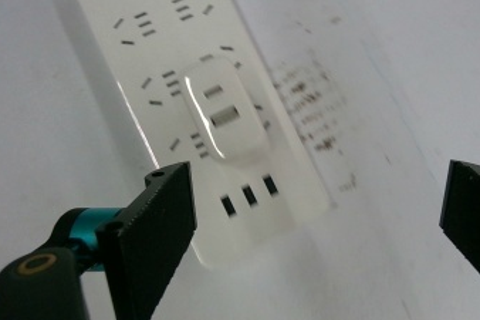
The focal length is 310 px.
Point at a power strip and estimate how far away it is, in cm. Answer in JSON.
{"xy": [173, 44], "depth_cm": 19.1}
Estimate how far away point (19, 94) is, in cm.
20.8
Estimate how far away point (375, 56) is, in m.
0.233
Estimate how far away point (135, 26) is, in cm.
19.1
